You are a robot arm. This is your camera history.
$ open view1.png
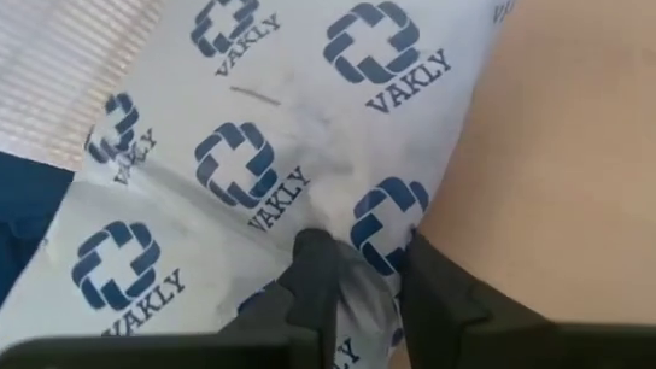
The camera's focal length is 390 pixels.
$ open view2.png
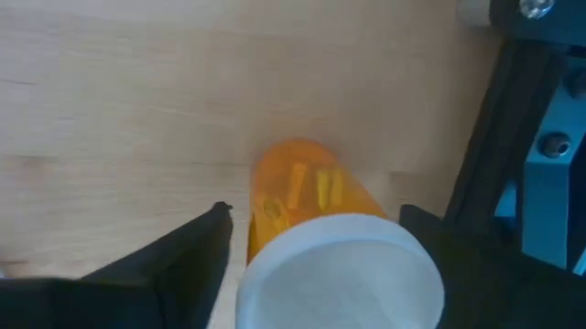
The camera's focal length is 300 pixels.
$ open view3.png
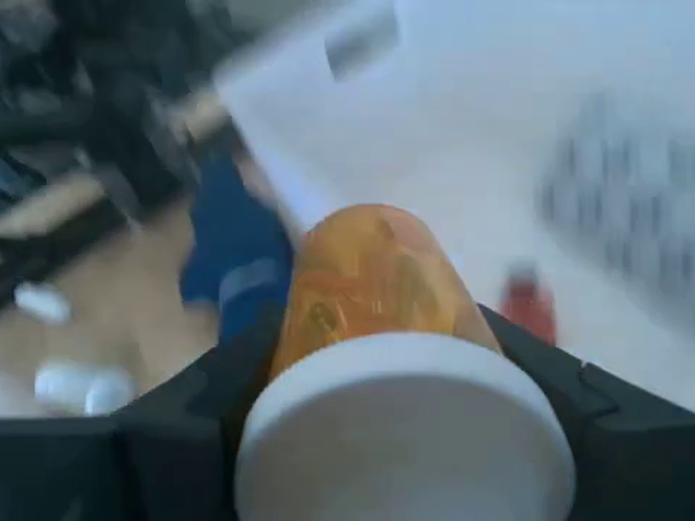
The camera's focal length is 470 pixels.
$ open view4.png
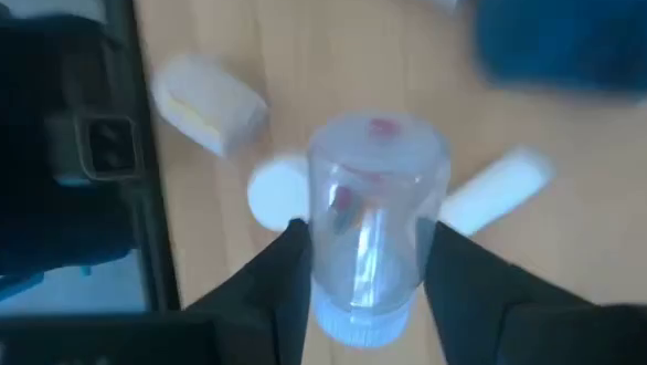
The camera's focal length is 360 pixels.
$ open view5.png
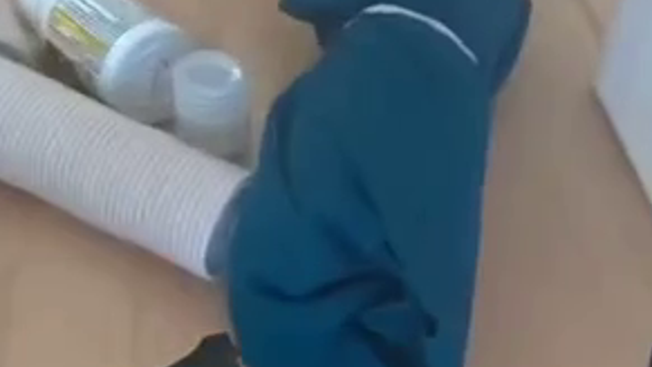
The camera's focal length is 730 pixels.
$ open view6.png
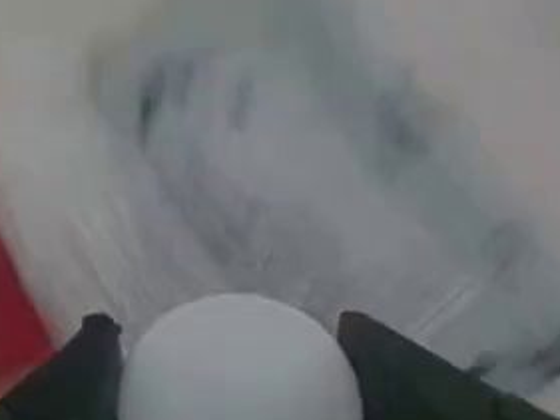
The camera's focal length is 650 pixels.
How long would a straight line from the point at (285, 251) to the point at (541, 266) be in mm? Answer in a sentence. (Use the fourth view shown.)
The segment joining the point at (285, 251) and the point at (541, 266) has a length of 198 millimeters.
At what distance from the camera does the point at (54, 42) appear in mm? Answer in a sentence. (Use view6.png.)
The z-distance from the camera to the point at (54, 42) is 260 millimeters.
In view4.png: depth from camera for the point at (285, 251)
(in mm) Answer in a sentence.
The point at (285, 251) lies at roughly 84 millimeters from the camera.
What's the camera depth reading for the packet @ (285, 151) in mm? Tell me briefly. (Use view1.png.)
The depth of the packet @ (285, 151) is 99 millimeters.
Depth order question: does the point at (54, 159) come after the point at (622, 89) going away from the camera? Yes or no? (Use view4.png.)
Yes
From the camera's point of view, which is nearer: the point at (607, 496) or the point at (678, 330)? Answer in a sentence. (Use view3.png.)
Between the point at (607, 496) and the point at (678, 330), the one more in the foreground is the point at (607, 496).
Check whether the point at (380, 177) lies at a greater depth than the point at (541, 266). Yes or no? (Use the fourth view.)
No
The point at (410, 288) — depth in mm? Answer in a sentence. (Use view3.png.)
The camera is separated from the point at (410, 288) by 80 millimeters.
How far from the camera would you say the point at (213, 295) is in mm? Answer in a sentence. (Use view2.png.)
Looking through the camera, the point at (213, 295) is about 84 millimeters away.
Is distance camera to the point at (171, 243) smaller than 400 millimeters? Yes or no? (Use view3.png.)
No
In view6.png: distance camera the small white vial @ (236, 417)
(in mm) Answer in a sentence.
The distance between the camera and the small white vial @ (236, 417) comes out to 85 millimeters.
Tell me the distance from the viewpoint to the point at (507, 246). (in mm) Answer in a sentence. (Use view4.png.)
The image puts the point at (507, 246) at a depth of 220 millimeters.
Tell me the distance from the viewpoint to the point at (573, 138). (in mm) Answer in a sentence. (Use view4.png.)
The z-distance from the camera to the point at (573, 138) is 207 millimeters.
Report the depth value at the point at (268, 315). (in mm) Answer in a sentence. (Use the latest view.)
From where the picture was taken, the point at (268, 315) is about 96 millimeters away.
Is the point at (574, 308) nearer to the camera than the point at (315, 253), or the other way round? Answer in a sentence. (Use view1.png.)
Comparing the point at (315, 253) with the point at (574, 308), the nearer to the camera is the point at (315, 253).
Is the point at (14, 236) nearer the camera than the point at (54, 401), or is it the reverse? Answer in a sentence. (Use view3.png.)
Between the point at (14, 236) and the point at (54, 401), the one more in the foreground is the point at (54, 401).
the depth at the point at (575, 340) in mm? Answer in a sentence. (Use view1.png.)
Along the camera's viewing axis, the point at (575, 340) is 36 millimeters out.
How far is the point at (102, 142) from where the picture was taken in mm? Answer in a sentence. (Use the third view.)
Judging by eye, the point at (102, 142) is 525 millimeters from the camera.
